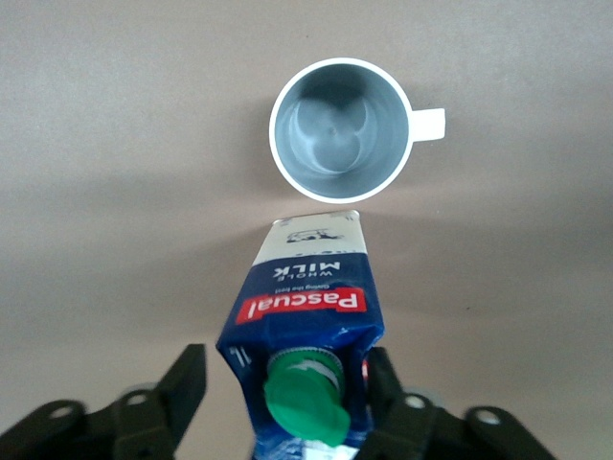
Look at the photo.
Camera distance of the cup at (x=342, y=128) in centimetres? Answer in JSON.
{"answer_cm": 30.2}

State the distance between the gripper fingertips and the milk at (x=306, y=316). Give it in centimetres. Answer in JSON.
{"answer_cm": 4.0}

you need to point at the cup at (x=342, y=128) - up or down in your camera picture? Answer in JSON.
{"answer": "up"}

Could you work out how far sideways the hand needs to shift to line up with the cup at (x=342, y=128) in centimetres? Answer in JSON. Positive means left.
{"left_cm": -3.7}

